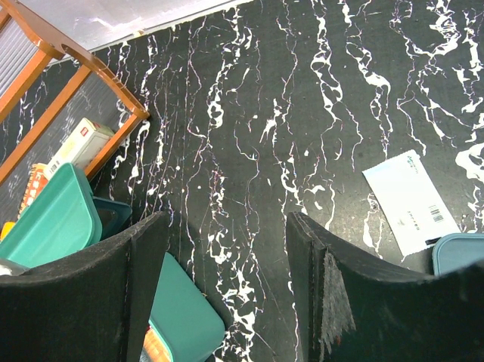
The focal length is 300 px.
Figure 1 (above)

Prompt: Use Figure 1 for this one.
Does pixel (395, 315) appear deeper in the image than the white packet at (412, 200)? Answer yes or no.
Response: No.

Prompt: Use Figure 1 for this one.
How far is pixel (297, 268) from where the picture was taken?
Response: Approximately 0.123 m.

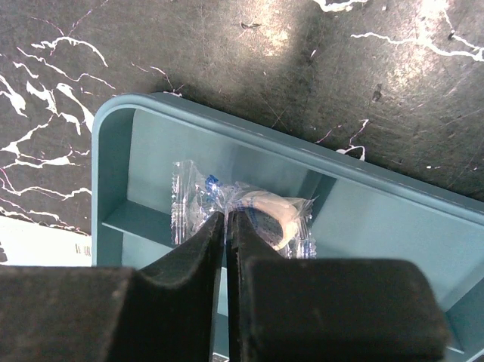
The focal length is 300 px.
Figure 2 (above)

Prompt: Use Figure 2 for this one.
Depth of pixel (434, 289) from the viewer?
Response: Approximately 0.032 m.

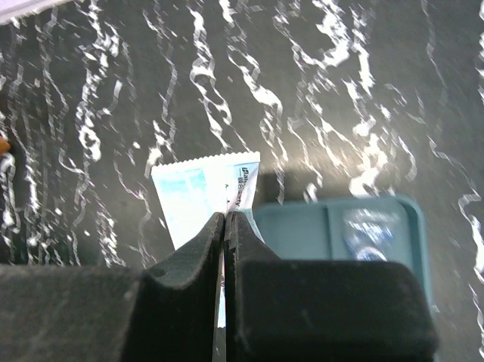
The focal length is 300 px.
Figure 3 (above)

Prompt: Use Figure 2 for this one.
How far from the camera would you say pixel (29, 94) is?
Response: Approximately 0.160 m.

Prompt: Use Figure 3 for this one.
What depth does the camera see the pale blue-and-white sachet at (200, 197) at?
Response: Approximately 0.154 m.

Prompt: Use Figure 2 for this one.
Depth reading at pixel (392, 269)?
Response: Approximately 0.033 m.

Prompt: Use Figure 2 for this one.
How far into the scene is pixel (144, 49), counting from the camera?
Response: Approximately 0.137 m.

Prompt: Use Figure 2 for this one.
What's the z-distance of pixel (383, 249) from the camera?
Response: Approximately 0.162 m.

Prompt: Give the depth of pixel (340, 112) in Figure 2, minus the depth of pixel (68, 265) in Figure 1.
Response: 0.056 m.

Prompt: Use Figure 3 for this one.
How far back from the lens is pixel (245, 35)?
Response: Approximately 0.314 m.

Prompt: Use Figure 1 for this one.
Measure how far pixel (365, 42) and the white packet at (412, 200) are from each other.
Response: Approximately 0.207 m.

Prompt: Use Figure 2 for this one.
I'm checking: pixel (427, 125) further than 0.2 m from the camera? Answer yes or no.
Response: No.

